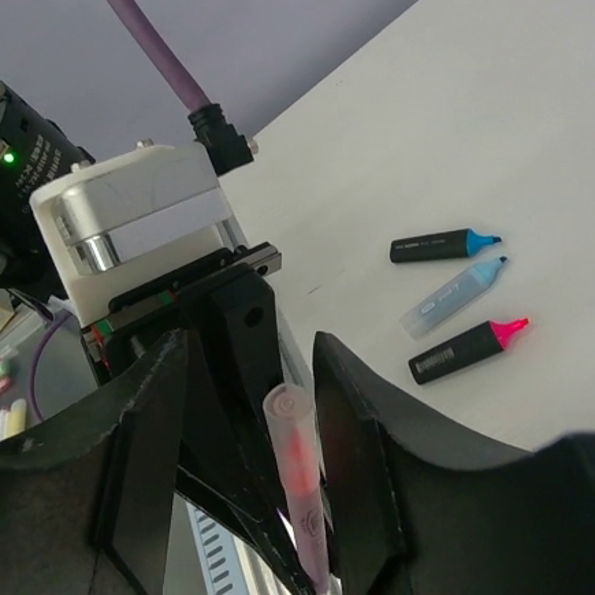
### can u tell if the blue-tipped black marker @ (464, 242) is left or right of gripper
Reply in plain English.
Looks like right.

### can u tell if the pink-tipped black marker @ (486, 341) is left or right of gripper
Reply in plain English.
Looks like right.

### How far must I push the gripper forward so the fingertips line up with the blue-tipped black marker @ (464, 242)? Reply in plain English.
9.4 inches.

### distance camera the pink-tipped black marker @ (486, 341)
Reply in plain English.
The camera is 16.5 inches from the pink-tipped black marker @ (486, 341).

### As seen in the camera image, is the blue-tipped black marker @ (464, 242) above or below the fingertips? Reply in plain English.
The blue-tipped black marker @ (464, 242) appears above the fingertips in the camera image.

